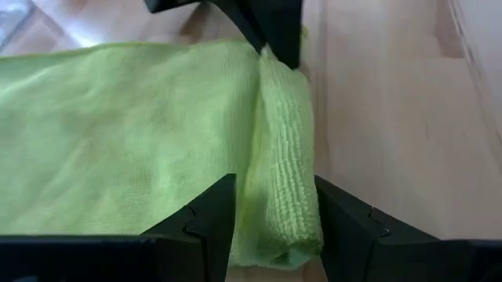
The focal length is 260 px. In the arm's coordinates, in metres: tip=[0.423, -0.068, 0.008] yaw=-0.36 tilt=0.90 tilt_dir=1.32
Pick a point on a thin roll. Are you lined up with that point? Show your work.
Thin roll: at (284, 188)
Spot straight below the gripper: (276, 187)
Offset right in the image ≈ 0.004 m
Offset up in the image ≈ -0.005 m
Image right, in the arm's axes = (cos(yaw), sin(yaw)) = (cos(-0.36), sin(-0.36)) = (0.936, -0.352)
Image up, in the arm's axes = (-sin(yaw), cos(yaw)) = (0.352, 0.936)
Move = offset right × image right + offset up × image up = 0.004 × (0.936, -0.352) + (-0.005) × (0.352, 0.936) = (0.002, -0.006) m
New position = tip + move = (0.423, -0.068) + (0.002, -0.006) = (0.425, -0.074) m
Distance to move = √(0.002² + (-0.006)²) = 0.006 m
Lined up (within 0.02 m)? 0.006 < 0.02, so yes
